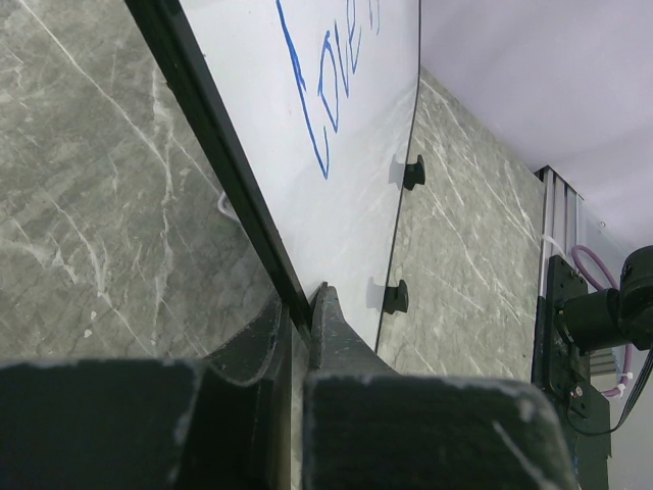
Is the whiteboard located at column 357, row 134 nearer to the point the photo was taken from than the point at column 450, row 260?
yes
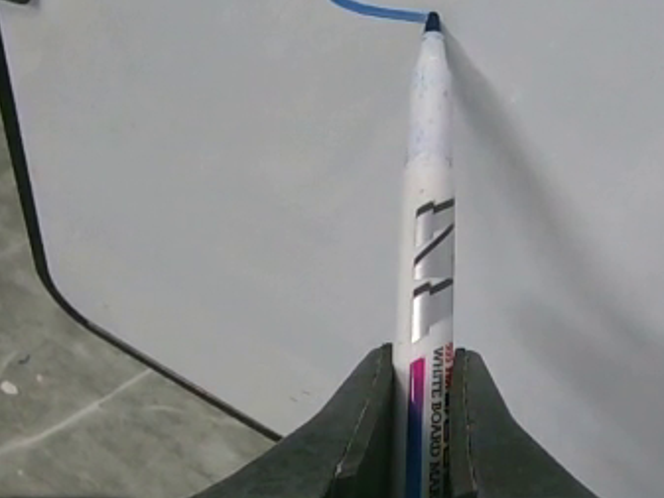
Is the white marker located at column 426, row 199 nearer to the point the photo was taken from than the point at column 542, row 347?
yes
